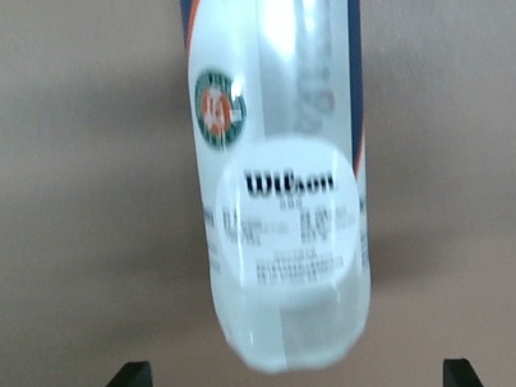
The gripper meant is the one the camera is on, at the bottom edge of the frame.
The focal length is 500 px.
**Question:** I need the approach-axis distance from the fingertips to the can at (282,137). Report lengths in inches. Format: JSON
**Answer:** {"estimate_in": 1.2}

